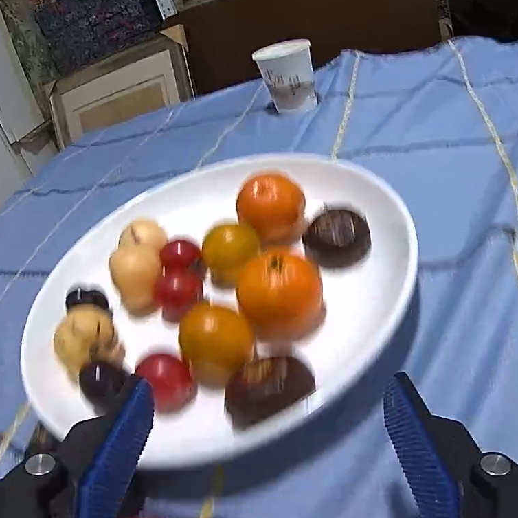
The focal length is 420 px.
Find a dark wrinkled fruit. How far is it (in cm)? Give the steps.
Location: (262, 388)
Endpoints: (225, 407), (304, 365)
Size in the image = √((304 - 225)² + (407 - 365)²) = 89 px
Real size ≈ 3.9 cm
Depth = focal length · real size / size in the image = 420 · 3.9 / 89 = 18.4 cm
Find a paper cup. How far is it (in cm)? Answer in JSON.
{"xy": [285, 62], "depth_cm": 46.0}
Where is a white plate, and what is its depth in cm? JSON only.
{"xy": [369, 295], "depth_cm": 22.7}
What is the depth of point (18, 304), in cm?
35.4
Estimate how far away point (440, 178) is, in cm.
31.5
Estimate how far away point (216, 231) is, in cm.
26.4
